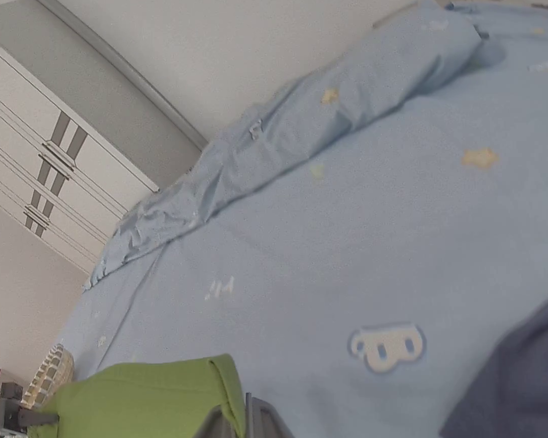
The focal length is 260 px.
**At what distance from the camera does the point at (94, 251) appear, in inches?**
~68.9 in.

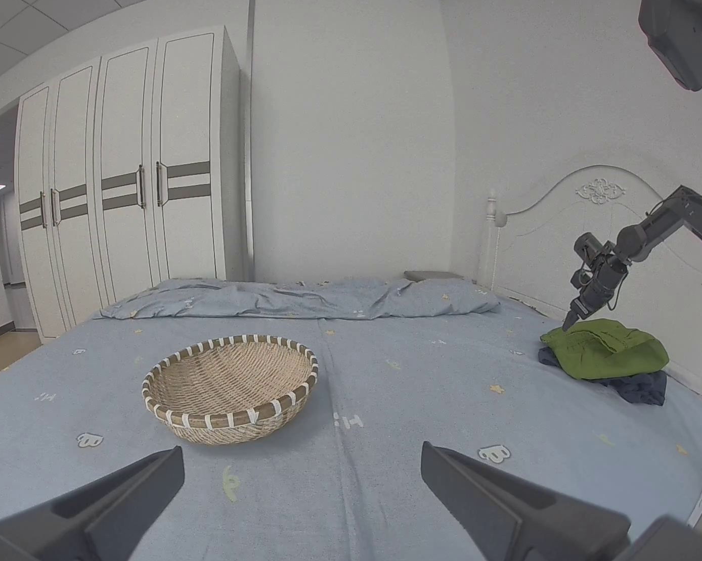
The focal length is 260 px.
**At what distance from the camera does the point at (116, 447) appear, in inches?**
~9.0 in.

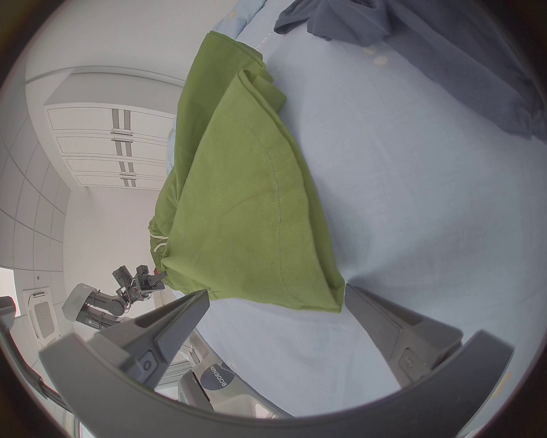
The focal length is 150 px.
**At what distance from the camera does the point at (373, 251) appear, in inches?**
~2.7 in.

